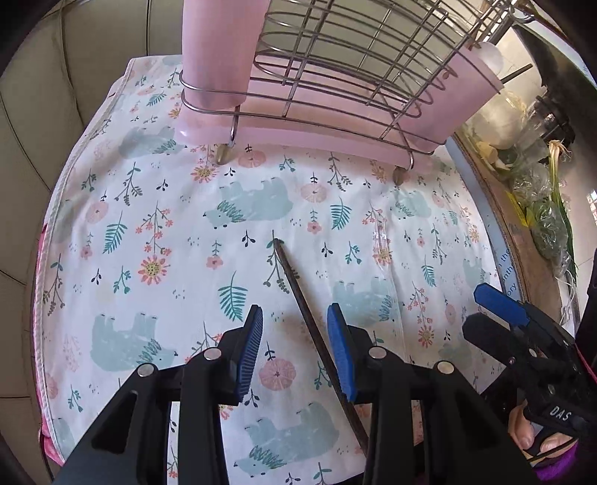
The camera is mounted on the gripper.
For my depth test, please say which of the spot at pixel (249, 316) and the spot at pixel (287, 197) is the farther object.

the spot at pixel (287, 197)

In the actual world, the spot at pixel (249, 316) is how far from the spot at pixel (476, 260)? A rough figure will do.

~281 millimeters

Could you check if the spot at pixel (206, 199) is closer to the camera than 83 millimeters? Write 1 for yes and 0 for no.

0

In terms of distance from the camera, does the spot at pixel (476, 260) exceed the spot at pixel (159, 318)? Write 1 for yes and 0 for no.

1

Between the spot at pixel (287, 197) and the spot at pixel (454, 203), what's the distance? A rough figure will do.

~239 millimeters

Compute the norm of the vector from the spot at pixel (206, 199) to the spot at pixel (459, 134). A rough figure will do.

~480 millimeters

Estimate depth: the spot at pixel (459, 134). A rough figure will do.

~334 millimeters

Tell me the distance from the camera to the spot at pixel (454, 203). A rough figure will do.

~256 millimeters

